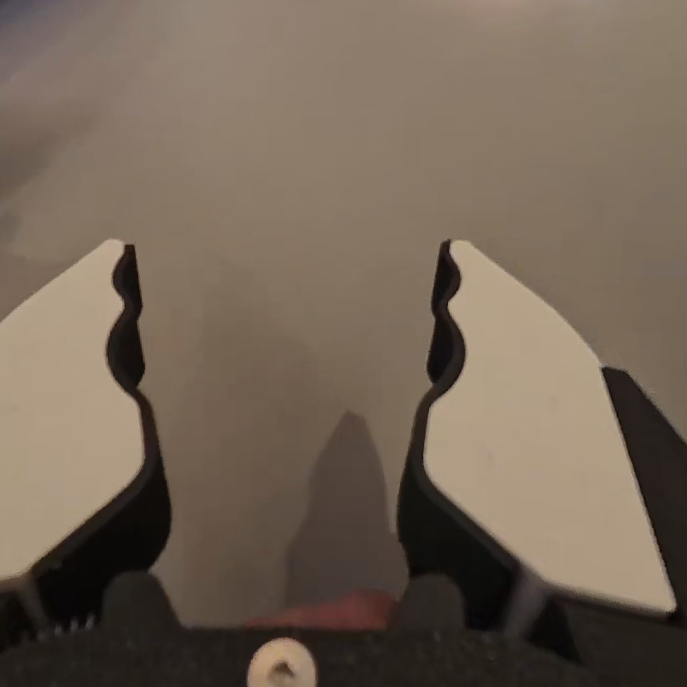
When you look at this picture and think about how far things are from the camera, which would you say is nearer, point (623,399) or point (108,6)?

Point (623,399)

the depth at point (116,66)?

About 28.5 cm

How much further from the camera does point (309,36) appear to be than point (513,483)?

About 22.2 cm

